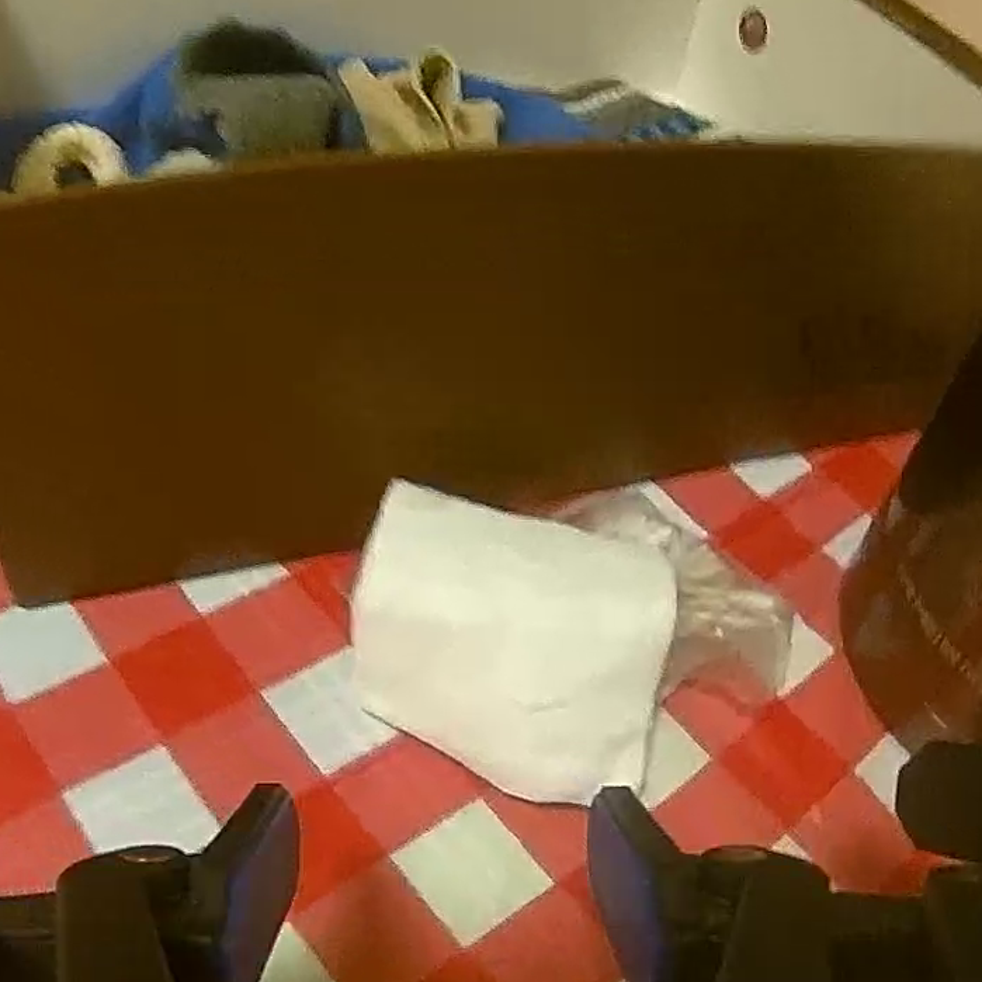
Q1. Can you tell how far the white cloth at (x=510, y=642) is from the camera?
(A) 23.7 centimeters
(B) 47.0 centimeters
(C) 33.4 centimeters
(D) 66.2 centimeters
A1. A

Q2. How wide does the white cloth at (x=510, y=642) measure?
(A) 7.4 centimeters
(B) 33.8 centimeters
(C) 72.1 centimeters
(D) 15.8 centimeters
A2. A

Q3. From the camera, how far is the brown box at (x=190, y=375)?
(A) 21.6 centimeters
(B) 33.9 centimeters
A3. A

